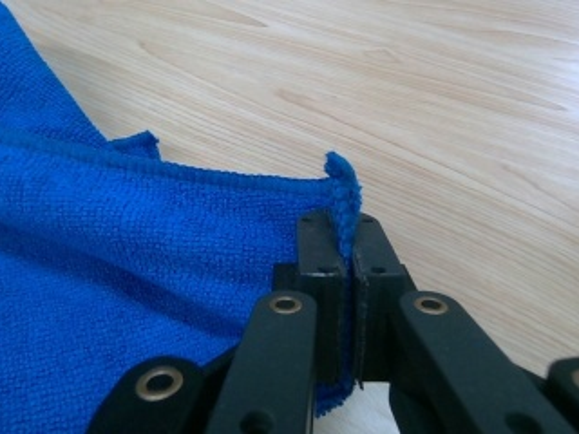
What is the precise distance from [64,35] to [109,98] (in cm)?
6.8

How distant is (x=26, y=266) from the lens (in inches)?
4.56

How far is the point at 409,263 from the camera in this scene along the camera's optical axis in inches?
6.00

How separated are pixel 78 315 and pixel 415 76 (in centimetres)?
19.8

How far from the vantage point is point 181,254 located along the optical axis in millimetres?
98

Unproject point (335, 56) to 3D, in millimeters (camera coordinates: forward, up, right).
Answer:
(226, 93, 27)

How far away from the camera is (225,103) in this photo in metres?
0.20

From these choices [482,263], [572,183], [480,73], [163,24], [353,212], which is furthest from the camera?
[163,24]

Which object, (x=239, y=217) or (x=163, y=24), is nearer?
(x=239, y=217)

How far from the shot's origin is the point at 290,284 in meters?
0.08

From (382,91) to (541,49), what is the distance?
11.3cm

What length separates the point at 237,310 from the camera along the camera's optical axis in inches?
3.83

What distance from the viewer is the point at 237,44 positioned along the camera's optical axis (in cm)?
23.1

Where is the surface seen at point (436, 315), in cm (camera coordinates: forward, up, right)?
(6.5, -1.7, 2.5)

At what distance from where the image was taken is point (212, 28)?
0.24 meters

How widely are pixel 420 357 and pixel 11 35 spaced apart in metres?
0.20

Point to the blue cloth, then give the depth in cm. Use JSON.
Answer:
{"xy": [53, 272], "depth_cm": 11.4}
